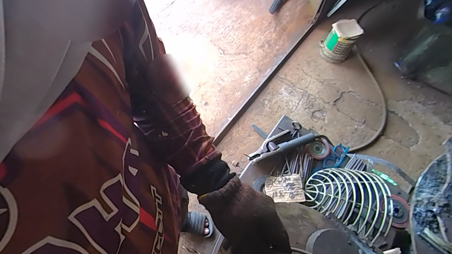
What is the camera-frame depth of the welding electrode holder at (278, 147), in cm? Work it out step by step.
Opposite edges: (248, 156), (313, 132)
Real size across the line of sight ≈ 24.2 cm
Size in the image = √((313 − 248)² + (156 − 132)²) = 69 px
Focal length ≈ 220 px
Distance from the camera = focal length × real size / size in the image = 220 × 24.2 / 69 = 77.2 cm
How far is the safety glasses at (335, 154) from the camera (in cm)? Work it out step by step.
Opposite edges: (342, 144), (324, 168)
Real size across the line of sight ≈ 10.6 cm
Size in the image = √((342 − 324)² + (168 − 144)²) = 30 px
Distance from the camera = focal length × real size / size in the image = 220 × 10.6 / 30 = 77.7 cm
